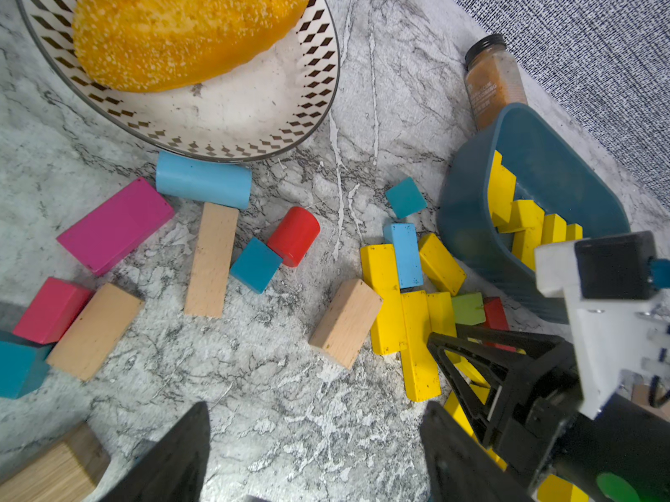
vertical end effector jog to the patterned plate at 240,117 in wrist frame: Up by 3.1 inches
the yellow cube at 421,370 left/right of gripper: Right
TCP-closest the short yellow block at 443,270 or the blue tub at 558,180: The short yellow block
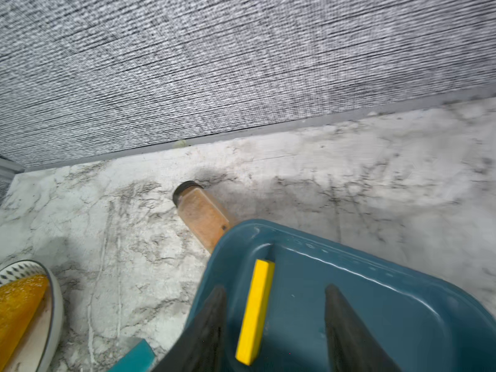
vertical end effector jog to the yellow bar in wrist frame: Down by 4.8 inches
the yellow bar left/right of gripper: Left
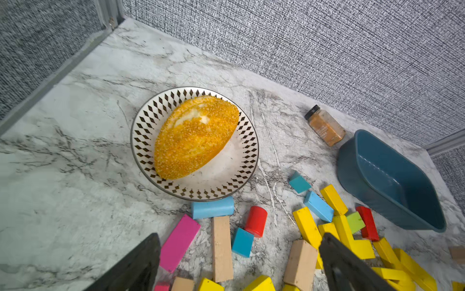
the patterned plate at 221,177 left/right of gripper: Left
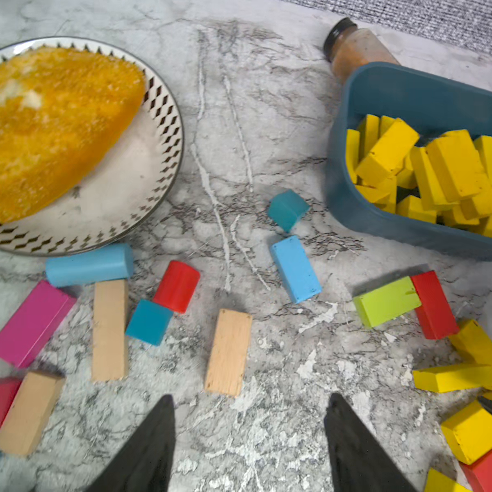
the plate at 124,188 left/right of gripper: Left
